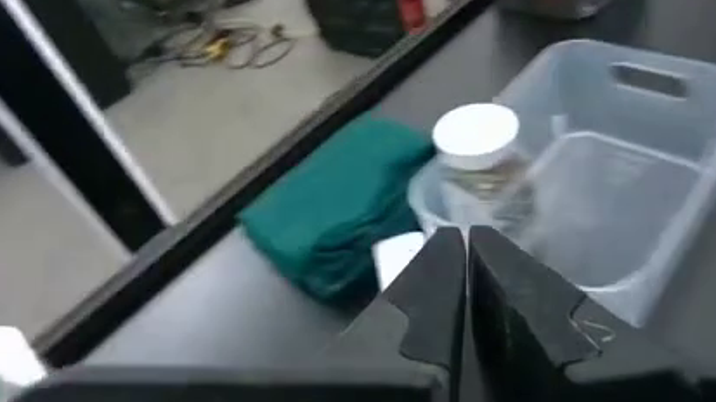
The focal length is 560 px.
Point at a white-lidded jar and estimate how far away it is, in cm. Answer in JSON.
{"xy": [488, 189], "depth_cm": 31.9}
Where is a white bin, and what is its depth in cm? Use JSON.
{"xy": [635, 113], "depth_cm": 42.1}
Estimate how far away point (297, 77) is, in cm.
240.5
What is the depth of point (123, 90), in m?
2.61
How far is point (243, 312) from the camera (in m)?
0.40
